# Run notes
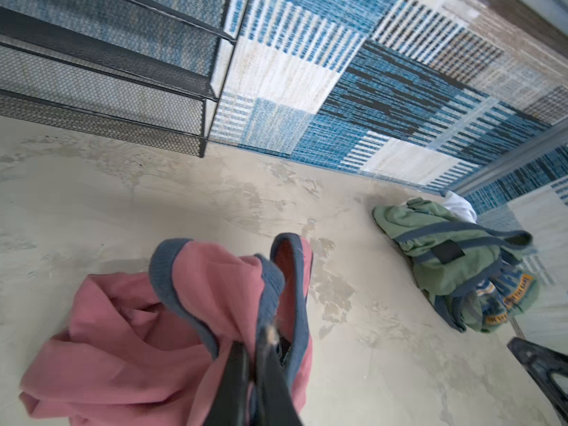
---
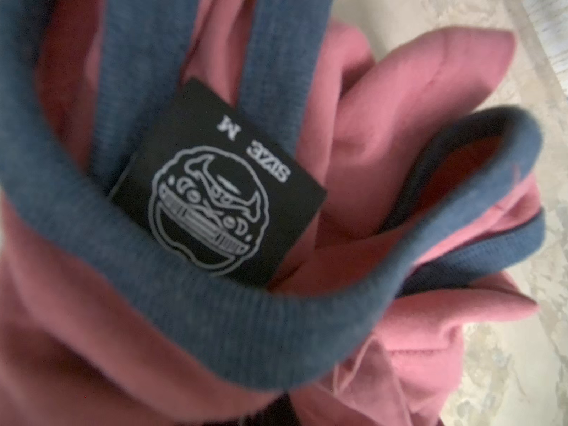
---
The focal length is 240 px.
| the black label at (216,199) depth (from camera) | 7.0 cm |
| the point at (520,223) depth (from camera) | 10.1 cm |
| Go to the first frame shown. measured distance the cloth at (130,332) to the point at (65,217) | 18.5 cm |
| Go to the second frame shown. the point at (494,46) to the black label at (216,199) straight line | 11.0 cm |
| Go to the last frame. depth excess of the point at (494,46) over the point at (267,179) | 2.0 cm |
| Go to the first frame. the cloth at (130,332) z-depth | 24.6 cm |
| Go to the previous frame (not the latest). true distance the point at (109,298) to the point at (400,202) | 67.0 cm |
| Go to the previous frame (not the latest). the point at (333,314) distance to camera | 42.9 cm |
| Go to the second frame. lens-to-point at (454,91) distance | 9.5 cm |
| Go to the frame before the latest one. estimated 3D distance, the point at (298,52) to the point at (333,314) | 41.4 cm |
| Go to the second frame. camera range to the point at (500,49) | 9.5 cm |
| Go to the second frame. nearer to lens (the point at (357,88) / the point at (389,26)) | the point at (357,88) |
